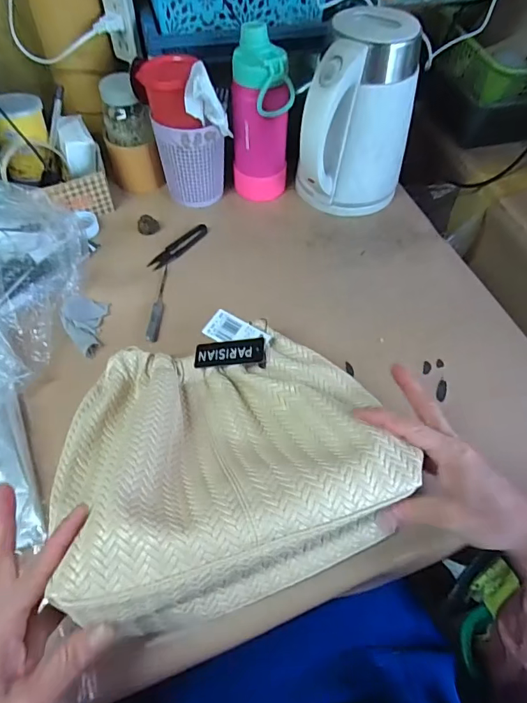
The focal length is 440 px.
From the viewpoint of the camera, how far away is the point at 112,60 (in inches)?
24.42

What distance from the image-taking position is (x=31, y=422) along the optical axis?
0.443m

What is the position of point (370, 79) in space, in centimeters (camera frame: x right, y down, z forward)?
(12.9, -32.8, 53.1)

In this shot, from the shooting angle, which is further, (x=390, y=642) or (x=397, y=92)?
(x=397, y=92)

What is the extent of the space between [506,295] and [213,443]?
56.3cm

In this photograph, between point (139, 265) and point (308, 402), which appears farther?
point (139, 265)

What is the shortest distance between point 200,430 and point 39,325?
0.774 feet

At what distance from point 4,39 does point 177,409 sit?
0.649 meters

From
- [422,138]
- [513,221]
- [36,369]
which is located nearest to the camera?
[36,369]

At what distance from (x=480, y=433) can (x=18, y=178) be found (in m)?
0.680

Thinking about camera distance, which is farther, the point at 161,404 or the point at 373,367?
the point at 373,367

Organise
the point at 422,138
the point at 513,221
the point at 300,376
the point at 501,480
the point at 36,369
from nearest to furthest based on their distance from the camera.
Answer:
the point at 501,480 < the point at 300,376 < the point at 36,369 < the point at 513,221 < the point at 422,138

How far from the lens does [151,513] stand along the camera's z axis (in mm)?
293

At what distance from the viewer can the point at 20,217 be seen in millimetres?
552

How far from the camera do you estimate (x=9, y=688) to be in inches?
9.98

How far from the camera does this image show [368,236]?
2.002ft

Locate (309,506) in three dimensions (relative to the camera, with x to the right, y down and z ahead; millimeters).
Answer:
(31, 105, 298)

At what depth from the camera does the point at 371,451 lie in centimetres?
32.7

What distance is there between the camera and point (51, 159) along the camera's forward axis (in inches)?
23.90

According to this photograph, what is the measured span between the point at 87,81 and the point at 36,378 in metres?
0.449

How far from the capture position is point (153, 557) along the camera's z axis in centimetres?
27.3

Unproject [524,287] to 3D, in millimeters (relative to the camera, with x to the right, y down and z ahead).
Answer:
(398, -98, 672)

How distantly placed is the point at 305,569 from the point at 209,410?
0.524ft
